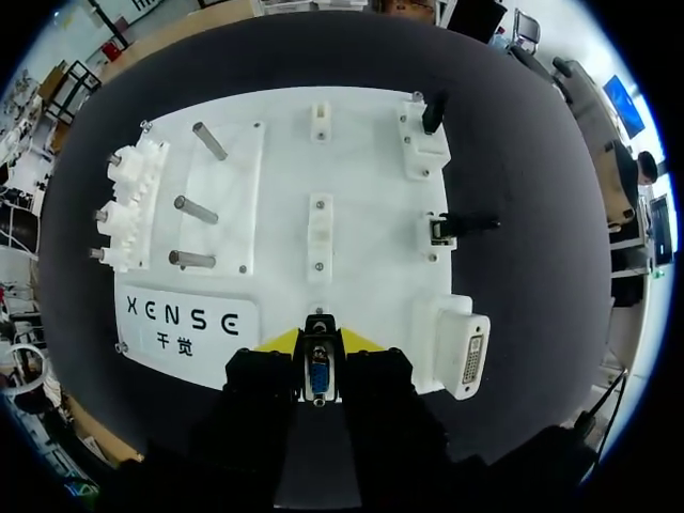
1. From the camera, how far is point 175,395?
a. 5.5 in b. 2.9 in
a
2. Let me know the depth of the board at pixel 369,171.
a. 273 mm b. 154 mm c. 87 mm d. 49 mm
b
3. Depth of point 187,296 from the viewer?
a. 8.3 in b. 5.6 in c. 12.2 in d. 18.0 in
b
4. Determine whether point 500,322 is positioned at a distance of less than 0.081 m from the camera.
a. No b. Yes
a
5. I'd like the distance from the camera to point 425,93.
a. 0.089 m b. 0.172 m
b
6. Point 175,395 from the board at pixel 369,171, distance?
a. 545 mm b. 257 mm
b
